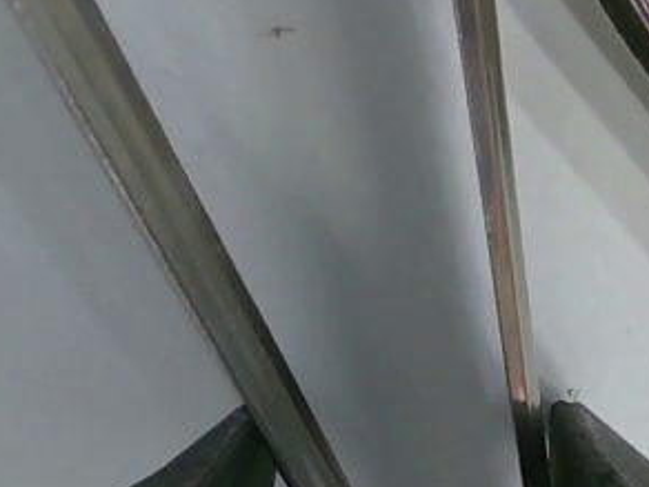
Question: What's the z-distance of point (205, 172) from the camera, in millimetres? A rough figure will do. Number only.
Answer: 138

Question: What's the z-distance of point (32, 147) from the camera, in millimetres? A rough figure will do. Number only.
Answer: 139

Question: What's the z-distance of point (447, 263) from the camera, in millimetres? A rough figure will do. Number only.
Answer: 138

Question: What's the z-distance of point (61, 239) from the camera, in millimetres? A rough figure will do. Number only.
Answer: 144

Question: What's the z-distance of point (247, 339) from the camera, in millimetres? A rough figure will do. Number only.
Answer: 147

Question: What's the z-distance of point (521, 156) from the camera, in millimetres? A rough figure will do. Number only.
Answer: 131

